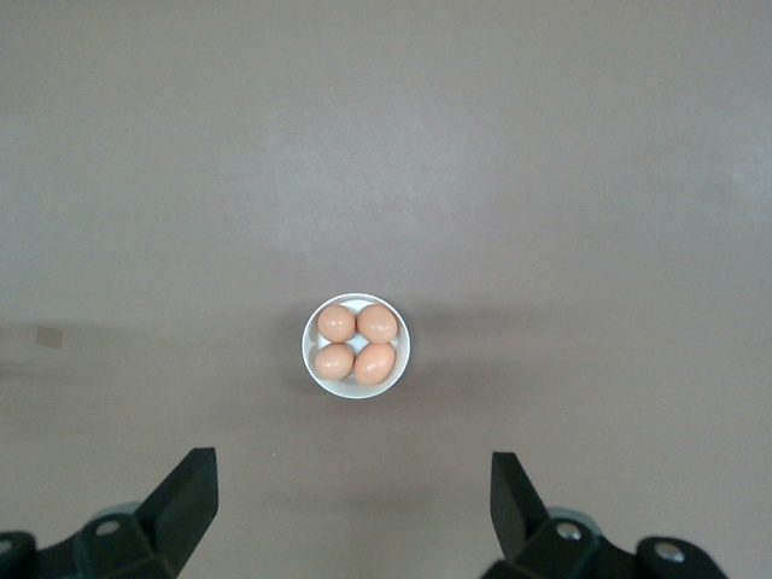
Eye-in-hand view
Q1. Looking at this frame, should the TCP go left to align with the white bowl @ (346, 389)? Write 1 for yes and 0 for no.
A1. 1

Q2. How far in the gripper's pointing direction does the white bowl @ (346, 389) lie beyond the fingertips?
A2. 35.7 centimetres

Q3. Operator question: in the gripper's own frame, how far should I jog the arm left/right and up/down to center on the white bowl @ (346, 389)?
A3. left by 3.4 centimetres, then down by 9.3 centimetres

